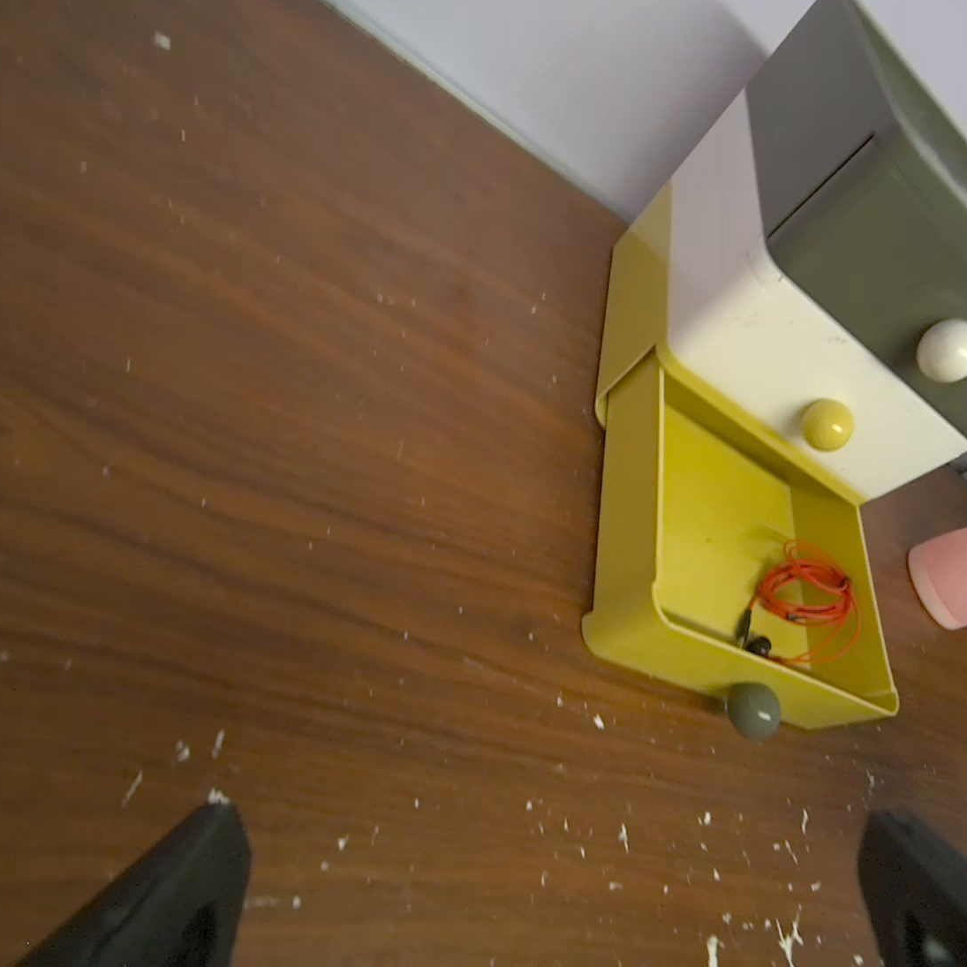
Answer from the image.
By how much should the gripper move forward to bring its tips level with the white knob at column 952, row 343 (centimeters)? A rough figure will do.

23

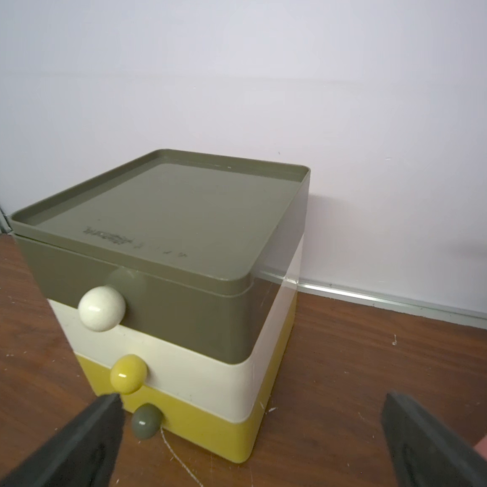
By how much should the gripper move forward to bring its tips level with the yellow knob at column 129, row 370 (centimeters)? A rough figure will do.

10

